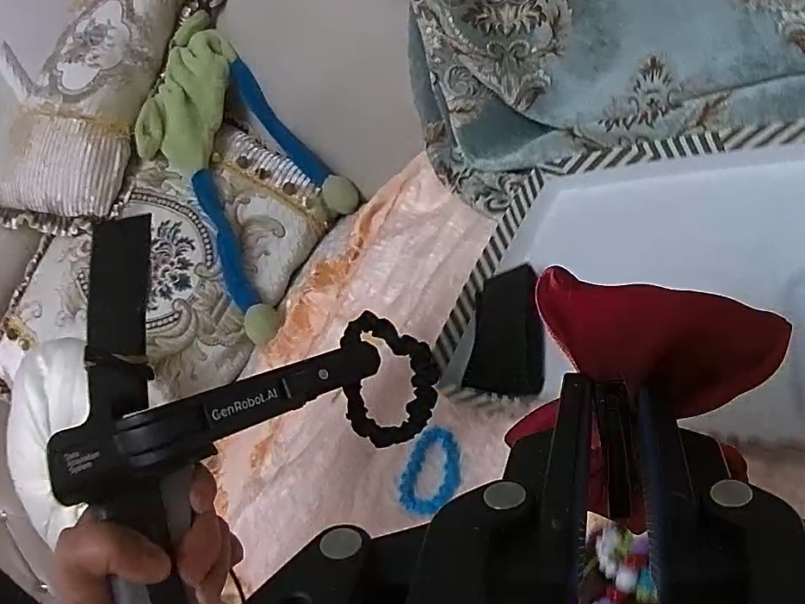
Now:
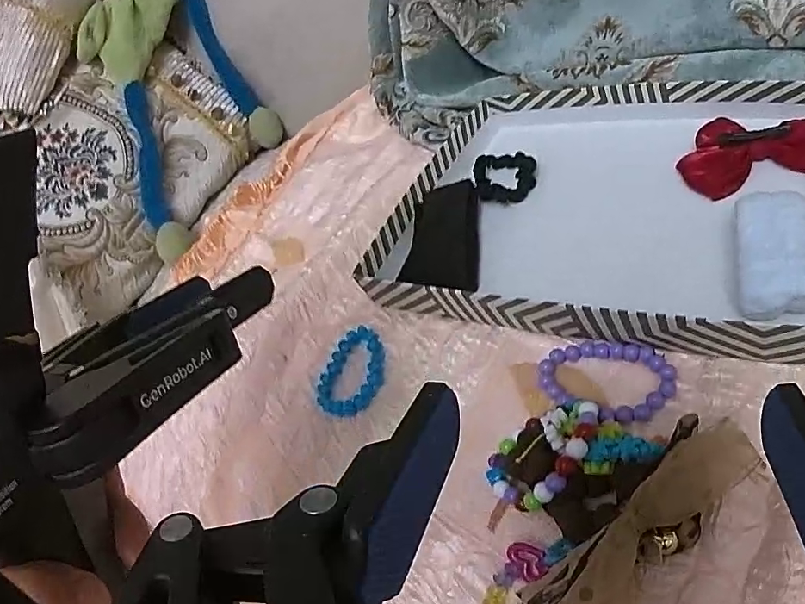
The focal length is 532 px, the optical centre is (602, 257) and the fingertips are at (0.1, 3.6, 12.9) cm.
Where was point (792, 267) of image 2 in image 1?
out of view
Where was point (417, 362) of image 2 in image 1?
[489, 462]
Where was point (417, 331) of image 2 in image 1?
[488, 430]
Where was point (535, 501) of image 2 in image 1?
out of view
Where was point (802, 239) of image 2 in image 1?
out of view
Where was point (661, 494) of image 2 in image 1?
out of view
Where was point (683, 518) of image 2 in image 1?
out of view
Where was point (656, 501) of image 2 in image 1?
out of view
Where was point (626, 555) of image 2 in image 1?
out of view
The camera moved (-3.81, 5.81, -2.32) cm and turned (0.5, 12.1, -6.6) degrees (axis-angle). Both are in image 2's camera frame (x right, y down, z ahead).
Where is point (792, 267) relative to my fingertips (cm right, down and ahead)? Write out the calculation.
In image 1: out of view, so can't triangulate
Estimated depth ≈ 26.6 cm
Right of the camera ≈ 9.9 cm
Down from the camera ≈ 0.5 cm
Offset = (right, down, depth) - fingertips = (9.9, 0.5, 26.6) - (0.1, 3.6, 12.9) = (9.8, -3.1, 13.7) cm
Between the fingers? no
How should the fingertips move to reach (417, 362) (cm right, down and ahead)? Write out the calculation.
In image 1: (489, 462)
Lens distortion: too large to triangulate
Estimated depth ≈ 32.9 cm
Right of the camera ≈ -12.1 cm
Down from the camera ≈ 6.9 cm
Offset = (right, down, depth) - fingertips = (-12.1, 6.9, 32.9) - (0.1, 3.6, 12.9) = (-12.2, 3.3, 20.0) cm
Between the fingers? no
